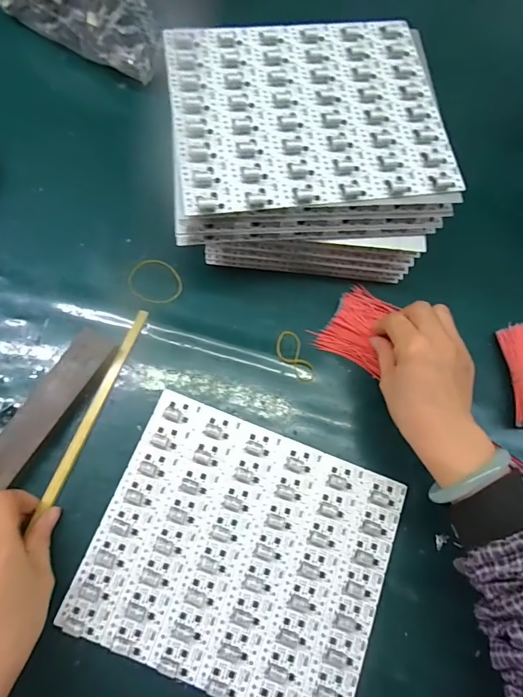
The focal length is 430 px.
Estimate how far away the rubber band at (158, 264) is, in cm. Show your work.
Endpoints: (127, 282), (182, 282)
Physical span: about 5.6 cm
Span in pixels = 182 - 127 = 55 px
Depth = focal length * physical span / span in pixels = 430 * 5.6 / 55 = 43.8 cm
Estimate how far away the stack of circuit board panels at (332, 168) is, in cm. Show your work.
Endpoints: (174, 181), (464, 183)
Physical span: about 29.0 cm
Span in pixels = sqrt((464 - 174)^2 + (183 - 181)^2) = 290 px
Depth = focal length * physical span / span in pixels = 430 * 29.0 / 290 = 43.0 cm
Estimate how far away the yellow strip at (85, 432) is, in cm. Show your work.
Endpoints: (140, 310), (29, 530)
Physical span: about 22.8 cm
Span in pixels = sqrt((140 - 29)^2 + (530 - 310)^2) = 246 px
Depth = focal length * physical span / span in pixels = 430 * 22.8 / 246 = 39.9 cm
